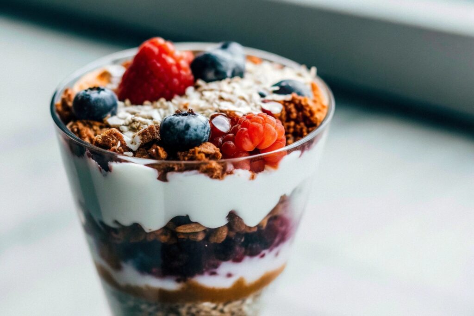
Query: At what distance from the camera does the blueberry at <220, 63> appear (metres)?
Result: 0.228 metres.
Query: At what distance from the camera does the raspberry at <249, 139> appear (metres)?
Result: 0.192 metres.
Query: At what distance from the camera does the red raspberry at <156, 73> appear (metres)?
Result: 0.225 metres.
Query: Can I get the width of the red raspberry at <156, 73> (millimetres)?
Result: 18 millimetres.
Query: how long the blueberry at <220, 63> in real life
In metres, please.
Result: 0.017 metres.
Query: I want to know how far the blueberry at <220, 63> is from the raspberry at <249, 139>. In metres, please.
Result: 0.043 metres.
